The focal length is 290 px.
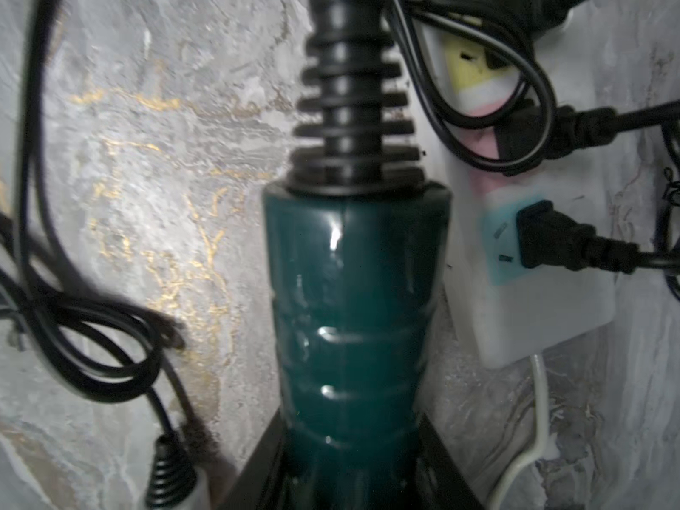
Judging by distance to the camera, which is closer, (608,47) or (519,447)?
(608,47)

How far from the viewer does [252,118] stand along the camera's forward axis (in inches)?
5.43

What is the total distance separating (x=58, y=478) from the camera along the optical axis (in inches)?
6.55

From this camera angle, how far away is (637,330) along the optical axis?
18.7 cm

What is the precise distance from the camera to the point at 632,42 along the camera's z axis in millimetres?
146

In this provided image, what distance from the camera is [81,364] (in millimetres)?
130

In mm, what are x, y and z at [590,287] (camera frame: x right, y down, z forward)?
(133, 16, 147)

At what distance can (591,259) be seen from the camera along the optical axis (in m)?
0.111

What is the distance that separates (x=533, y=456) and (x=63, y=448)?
29.3 centimetres

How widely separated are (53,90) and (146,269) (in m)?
0.081

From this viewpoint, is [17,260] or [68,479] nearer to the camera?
[17,260]

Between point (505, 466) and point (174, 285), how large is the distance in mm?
244

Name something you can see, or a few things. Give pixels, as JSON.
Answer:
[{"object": "dark green blow dryer", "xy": [353, 318]}]

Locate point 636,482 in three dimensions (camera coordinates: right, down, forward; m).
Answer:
(0.233, 0.166, 0.218)

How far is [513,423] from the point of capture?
0.193m

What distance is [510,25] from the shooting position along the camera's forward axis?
0.105m

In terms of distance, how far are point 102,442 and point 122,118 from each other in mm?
161
